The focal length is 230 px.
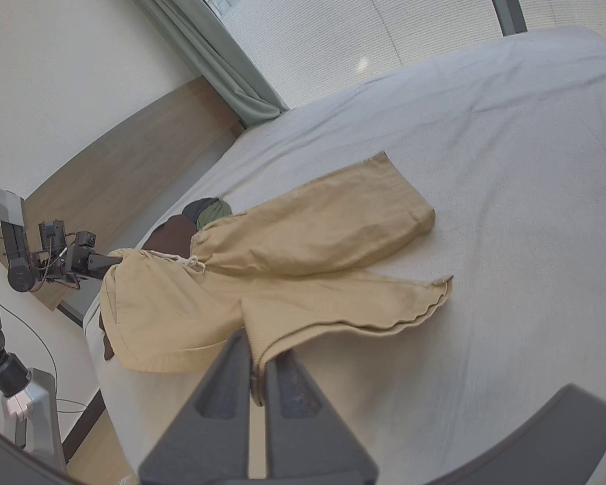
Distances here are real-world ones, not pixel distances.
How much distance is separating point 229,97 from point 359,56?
2.530 feet

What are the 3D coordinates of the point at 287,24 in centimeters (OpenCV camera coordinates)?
(-2.3, -114.7, 88.4)

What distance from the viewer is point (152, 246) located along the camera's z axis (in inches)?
22.03

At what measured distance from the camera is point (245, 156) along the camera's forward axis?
35.27 inches

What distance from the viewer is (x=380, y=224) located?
0.293 m

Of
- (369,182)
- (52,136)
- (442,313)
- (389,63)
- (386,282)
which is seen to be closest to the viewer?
(442,313)

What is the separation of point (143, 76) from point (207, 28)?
1.476 feet

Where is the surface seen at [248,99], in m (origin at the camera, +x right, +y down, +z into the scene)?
(-0.295, -0.833, 1.132)

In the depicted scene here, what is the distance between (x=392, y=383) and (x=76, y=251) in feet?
1.676

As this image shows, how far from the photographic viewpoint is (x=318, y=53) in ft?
3.234

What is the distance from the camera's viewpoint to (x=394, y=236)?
277 millimetres

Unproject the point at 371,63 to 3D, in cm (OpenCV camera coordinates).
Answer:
(40.7, -90.9, 97.5)

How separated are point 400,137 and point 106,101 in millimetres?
1261

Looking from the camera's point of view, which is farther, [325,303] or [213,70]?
[213,70]

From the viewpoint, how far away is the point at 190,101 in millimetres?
1042

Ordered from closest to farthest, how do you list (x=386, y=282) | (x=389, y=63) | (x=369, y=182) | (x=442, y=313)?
(x=442, y=313), (x=386, y=282), (x=369, y=182), (x=389, y=63)

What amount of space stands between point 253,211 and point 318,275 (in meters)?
0.222

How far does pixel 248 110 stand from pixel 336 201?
43.53 inches

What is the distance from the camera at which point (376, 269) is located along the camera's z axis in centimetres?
28.2

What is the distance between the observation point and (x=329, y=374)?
224 millimetres

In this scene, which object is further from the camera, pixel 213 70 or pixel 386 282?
pixel 213 70

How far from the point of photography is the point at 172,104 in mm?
958

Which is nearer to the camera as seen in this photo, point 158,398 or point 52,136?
point 158,398
